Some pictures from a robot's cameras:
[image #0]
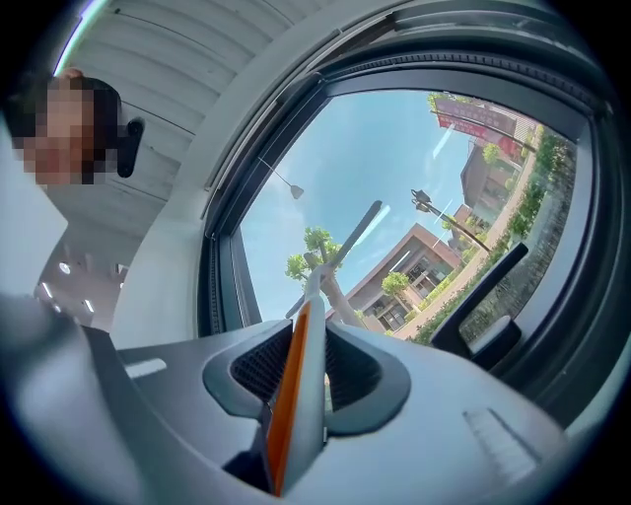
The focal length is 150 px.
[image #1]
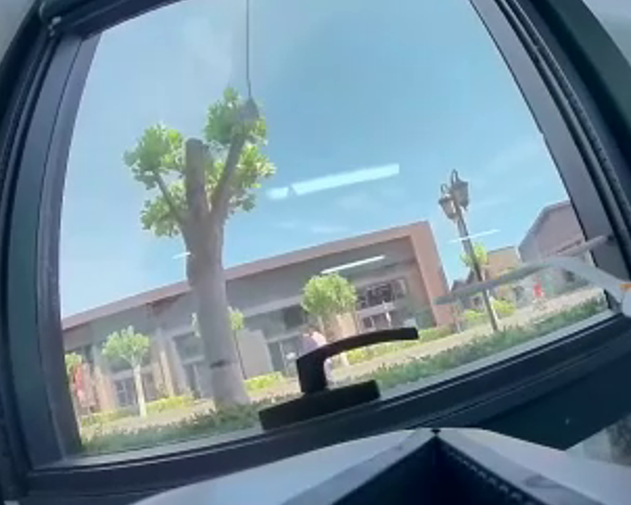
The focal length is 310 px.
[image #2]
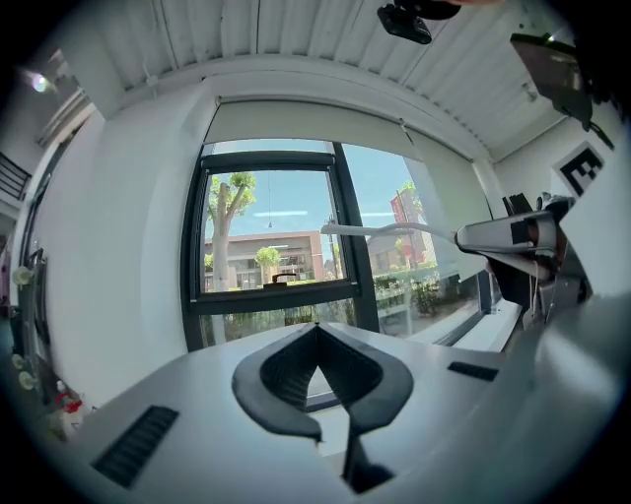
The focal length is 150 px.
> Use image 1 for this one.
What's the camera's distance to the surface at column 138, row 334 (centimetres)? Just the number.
40.8
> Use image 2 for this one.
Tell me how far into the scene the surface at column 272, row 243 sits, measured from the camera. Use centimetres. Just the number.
82.1
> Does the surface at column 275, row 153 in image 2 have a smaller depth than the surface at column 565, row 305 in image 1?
no
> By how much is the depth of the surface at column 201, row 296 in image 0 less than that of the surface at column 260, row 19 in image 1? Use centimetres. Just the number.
12.2
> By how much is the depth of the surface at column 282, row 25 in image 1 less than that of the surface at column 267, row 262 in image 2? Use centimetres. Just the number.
27.7
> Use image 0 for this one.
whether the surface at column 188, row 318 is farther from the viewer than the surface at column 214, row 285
no
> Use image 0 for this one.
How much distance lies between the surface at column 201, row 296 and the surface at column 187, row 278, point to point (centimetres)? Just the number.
9.8
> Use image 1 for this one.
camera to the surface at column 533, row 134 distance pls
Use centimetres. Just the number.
38.2
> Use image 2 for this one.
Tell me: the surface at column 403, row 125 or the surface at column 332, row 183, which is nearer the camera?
surface at column 332, row 183
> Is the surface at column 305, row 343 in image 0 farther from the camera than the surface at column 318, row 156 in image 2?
no
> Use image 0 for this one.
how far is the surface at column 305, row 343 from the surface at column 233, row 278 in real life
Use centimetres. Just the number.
50.9
